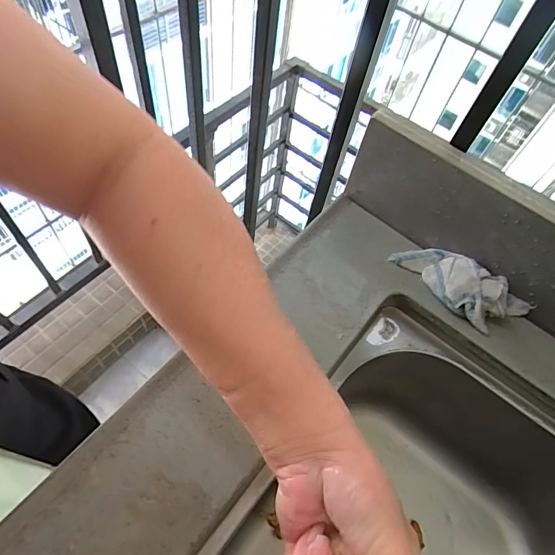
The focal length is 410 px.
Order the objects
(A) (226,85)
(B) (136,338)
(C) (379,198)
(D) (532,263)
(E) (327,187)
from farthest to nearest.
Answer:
1. (A) (226,85)
2. (B) (136,338)
3. (E) (327,187)
4. (C) (379,198)
5. (D) (532,263)

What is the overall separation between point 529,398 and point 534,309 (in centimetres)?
9.1

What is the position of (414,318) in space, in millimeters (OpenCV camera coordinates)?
(150, 45, 445)

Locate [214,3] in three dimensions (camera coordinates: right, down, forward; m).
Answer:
(-0.161, -0.707, 1.047)

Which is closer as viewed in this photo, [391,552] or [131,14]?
[391,552]

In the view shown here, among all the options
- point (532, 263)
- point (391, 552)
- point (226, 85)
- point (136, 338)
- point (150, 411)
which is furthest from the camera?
point (226, 85)

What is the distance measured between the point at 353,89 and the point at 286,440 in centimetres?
37.6

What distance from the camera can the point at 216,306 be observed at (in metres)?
0.227

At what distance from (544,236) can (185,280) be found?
0.324 metres

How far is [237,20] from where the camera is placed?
43.77 inches

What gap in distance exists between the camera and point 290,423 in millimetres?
224

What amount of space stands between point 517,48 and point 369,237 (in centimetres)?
21.7

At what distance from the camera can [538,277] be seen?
39.4 cm

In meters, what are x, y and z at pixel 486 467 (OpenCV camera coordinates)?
(0.266, 0.242, 0.517)

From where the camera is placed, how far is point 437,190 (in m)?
0.406

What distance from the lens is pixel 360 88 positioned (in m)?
0.435

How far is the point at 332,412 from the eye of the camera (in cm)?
22.5

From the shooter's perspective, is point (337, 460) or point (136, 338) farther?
point (136, 338)

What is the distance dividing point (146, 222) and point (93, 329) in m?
0.988

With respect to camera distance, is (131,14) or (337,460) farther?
(131,14)

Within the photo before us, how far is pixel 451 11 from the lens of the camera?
1052mm

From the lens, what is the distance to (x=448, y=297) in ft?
1.358

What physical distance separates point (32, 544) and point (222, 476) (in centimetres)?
13.8
